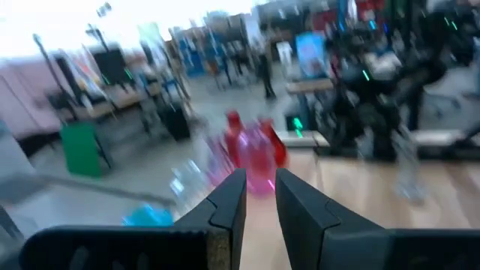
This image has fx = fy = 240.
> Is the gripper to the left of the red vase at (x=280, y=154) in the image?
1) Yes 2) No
1
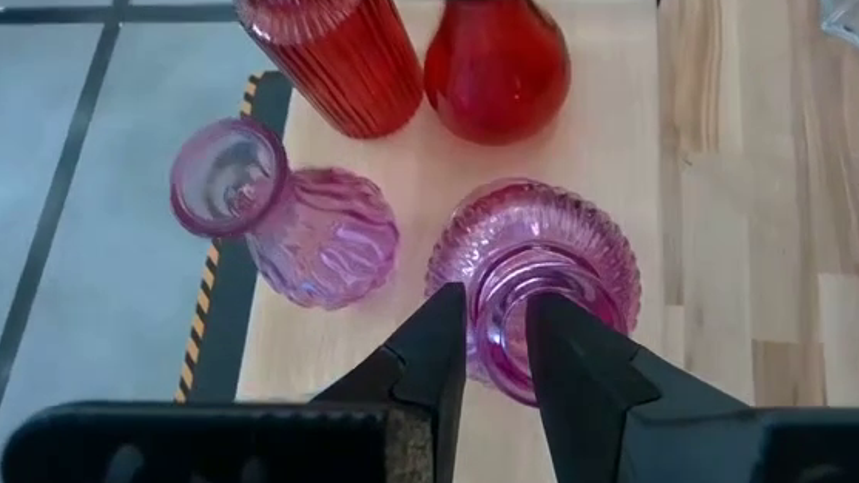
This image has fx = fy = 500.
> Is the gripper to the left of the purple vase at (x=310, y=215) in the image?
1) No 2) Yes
1
